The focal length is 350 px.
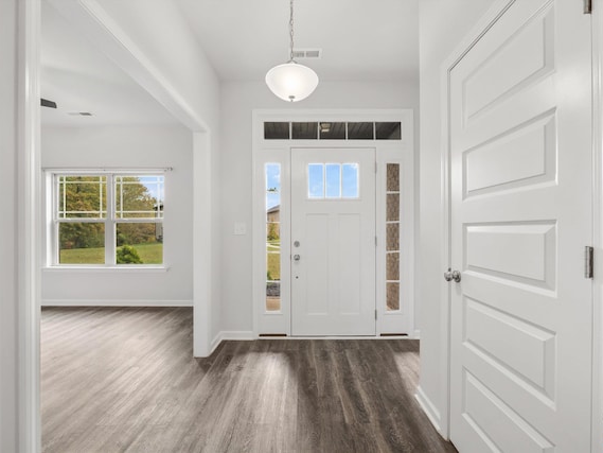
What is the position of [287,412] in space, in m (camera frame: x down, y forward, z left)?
(1.19, 2.22, 0.09)

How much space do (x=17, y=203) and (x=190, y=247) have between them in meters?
4.37

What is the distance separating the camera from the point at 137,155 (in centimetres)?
537

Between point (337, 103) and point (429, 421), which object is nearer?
point (429, 421)

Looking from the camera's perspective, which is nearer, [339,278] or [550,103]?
[550,103]

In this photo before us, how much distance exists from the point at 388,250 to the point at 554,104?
2746 mm

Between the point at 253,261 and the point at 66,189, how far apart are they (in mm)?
3833

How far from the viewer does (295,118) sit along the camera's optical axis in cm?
370

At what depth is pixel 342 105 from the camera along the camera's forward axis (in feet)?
12.2

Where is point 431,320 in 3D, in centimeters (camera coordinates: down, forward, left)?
(58, 212, -81)

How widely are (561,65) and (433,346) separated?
5.30 feet

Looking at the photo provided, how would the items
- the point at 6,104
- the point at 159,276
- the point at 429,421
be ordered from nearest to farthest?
the point at 6,104 < the point at 429,421 < the point at 159,276

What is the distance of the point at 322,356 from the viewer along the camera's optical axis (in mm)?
3177

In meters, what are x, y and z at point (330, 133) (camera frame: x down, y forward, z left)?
(-1.01, 3.73, -0.31)

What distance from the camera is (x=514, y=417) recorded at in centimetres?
132

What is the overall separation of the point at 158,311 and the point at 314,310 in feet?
8.52

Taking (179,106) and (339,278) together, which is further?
(339,278)

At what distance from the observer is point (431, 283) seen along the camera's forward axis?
6.94 feet

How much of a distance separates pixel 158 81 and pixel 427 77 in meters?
1.70

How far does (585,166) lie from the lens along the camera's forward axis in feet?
3.17

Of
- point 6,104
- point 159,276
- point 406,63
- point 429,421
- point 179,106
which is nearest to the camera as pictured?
point 6,104

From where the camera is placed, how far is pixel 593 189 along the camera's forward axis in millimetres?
935

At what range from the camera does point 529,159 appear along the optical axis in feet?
3.96
